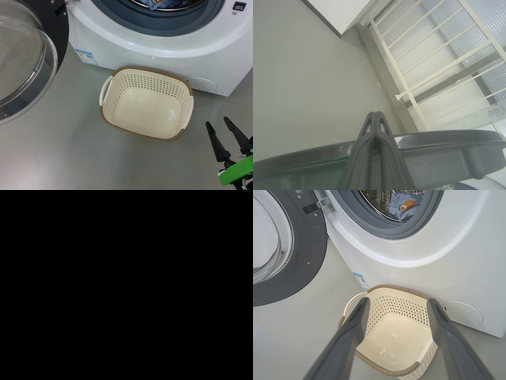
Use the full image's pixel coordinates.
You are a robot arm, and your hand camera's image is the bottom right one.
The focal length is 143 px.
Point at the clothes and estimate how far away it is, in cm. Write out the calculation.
Position in the image: (404, 206)
Edges: (402, 220), (407, 193)
Size in pixels = √((407 - 402)² + (220 - 193)²) = 27 px
Real size ≈ 7.4 cm
Distance = focal length × real size / size in pixels = 143 × 7.4 / 27 = 39.2 cm
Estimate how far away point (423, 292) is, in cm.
41.2
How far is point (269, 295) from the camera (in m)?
0.43
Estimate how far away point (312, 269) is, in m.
0.46
